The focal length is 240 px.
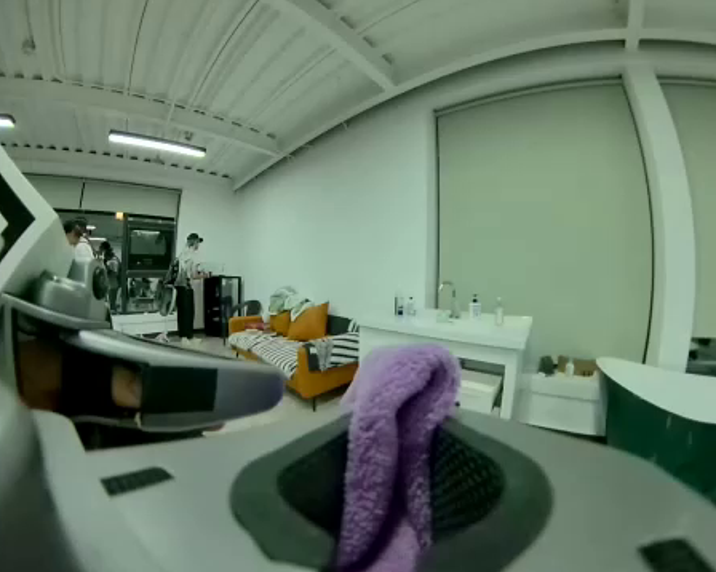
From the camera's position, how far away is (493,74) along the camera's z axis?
1.288m

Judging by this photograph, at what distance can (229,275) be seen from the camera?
4353 mm

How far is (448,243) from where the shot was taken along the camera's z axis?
1.792 meters

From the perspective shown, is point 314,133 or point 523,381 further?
point 314,133

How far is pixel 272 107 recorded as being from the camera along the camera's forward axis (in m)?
2.299

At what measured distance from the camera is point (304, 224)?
2.820 meters

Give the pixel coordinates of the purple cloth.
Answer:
(392, 492)

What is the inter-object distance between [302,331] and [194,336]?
2.735m

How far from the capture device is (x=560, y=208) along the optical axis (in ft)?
3.984

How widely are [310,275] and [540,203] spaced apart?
230.1cm

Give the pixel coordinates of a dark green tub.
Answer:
(686, 421)

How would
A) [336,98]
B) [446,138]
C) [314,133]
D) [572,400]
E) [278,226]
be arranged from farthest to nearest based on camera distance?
[278,226] → [314,133] → [336,98] → [446,138] → [572,400]

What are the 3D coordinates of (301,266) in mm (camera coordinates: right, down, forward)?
(-672, -233, 2854)

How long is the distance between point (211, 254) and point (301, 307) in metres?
2.726

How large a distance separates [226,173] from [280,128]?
203.2 centimetres

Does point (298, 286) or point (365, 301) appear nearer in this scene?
point (365, 301)

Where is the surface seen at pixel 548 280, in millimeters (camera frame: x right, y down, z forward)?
(1257, -34, 1295)

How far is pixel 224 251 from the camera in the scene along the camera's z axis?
14.158 feet

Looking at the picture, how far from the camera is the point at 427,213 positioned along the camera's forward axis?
174.2 cm
